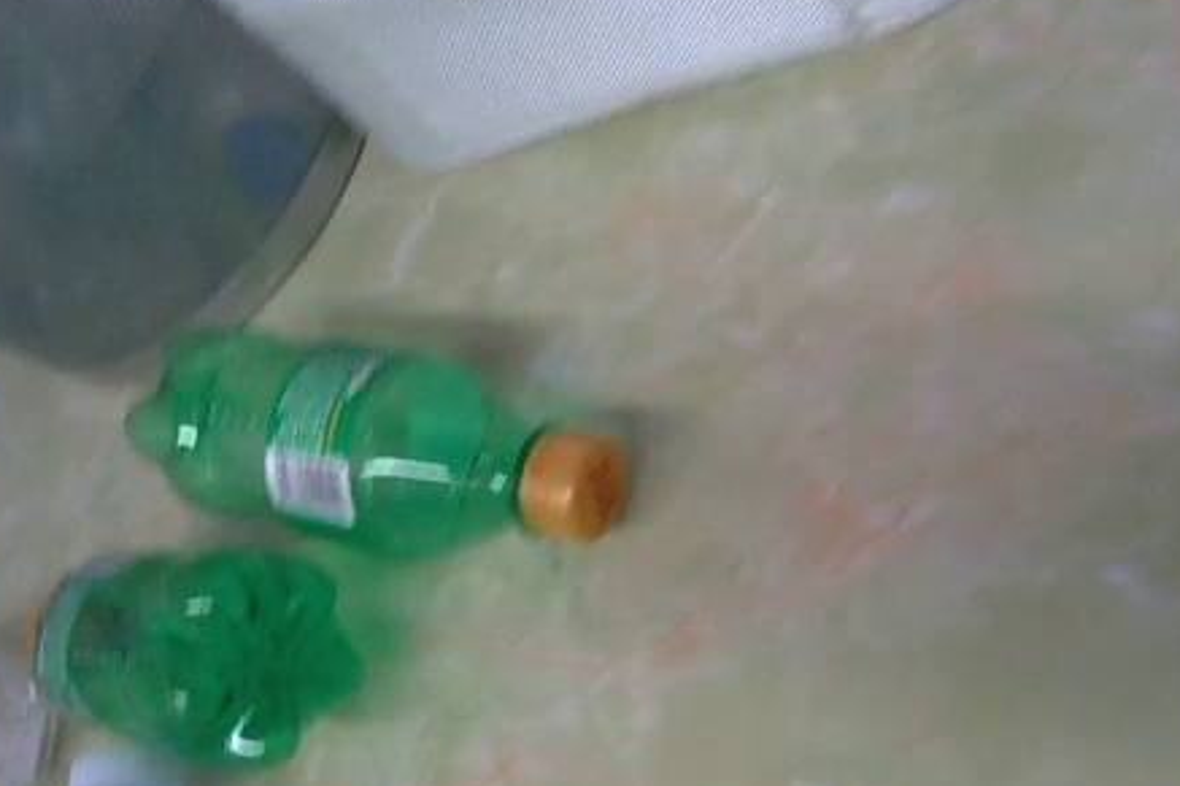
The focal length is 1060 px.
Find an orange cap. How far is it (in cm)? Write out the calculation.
Position in the image: (573, 495)
Endpoints: (561, 538), (587, 433)
Size in pixels = √((587 - 561)² + (538 - 433)²) = 108 px
Real size ≈ 2.9 cm
Depth = focal length · real size / size in pixels = 1060 · 2.9 / 108 = 28.5 cm
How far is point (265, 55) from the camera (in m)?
0.38
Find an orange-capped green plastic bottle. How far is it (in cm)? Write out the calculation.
Position in the image: (387, 452)
Endpoints: (354, 545), (405, 352)
Size in pixels = √((405 - 354)² + (545 - 352)²) = 200 px
Real size ≈ 5.6 cm
Depth = focal length · real size / size in pixels = 1060 · 5.6 / 200 = 29.7 cm
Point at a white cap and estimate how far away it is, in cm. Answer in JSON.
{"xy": [117, 776], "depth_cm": 31.6}
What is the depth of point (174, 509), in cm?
40.7
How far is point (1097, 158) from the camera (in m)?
0.27
